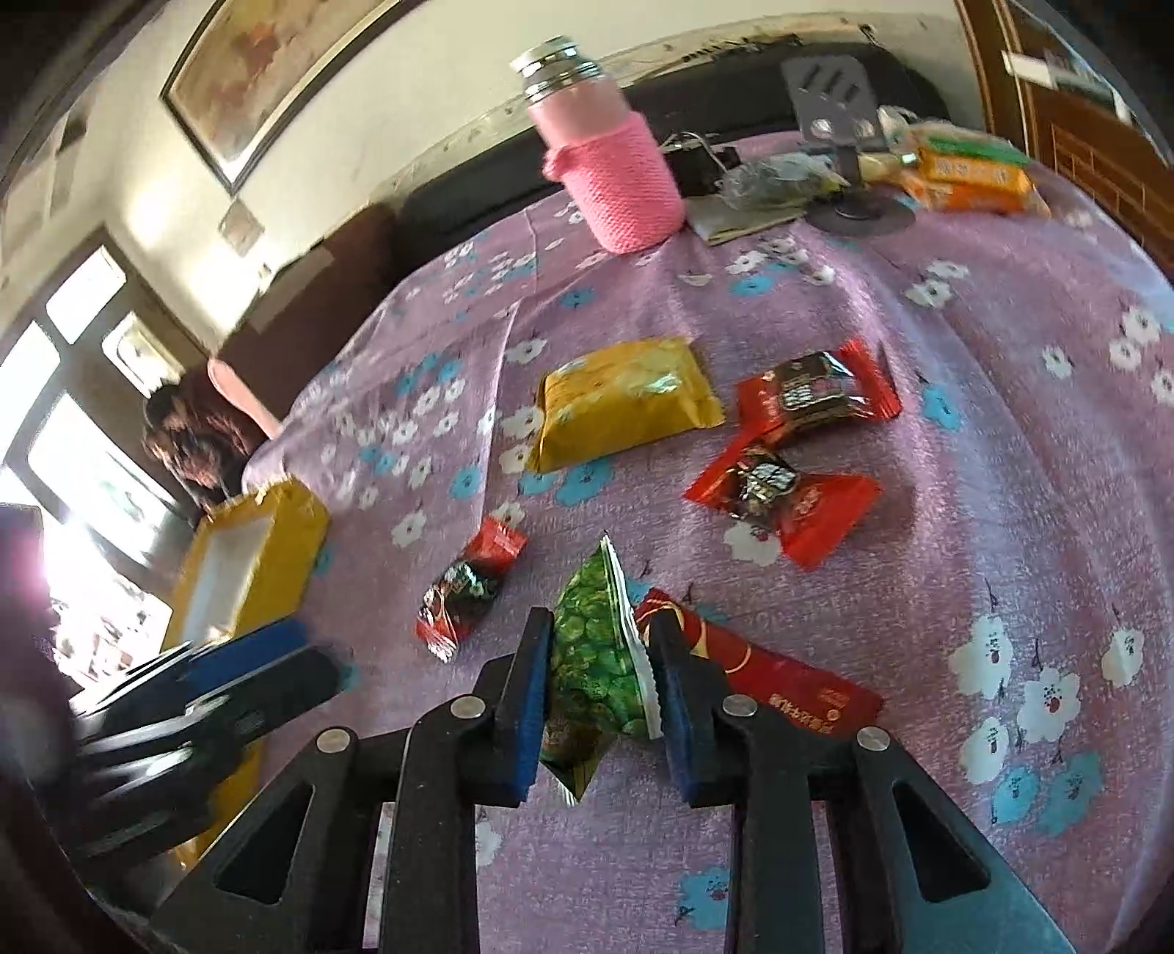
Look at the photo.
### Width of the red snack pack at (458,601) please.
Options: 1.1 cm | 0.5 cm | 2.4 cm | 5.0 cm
2.4 cm

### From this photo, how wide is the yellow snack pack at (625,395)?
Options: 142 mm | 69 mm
69 mm

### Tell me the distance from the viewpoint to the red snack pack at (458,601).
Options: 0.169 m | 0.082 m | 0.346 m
0.169 m

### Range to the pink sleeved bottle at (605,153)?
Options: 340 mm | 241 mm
241 mm

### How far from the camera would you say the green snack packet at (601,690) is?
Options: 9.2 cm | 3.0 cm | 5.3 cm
9.2 cm

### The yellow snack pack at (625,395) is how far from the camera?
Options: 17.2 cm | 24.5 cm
17.2 cm

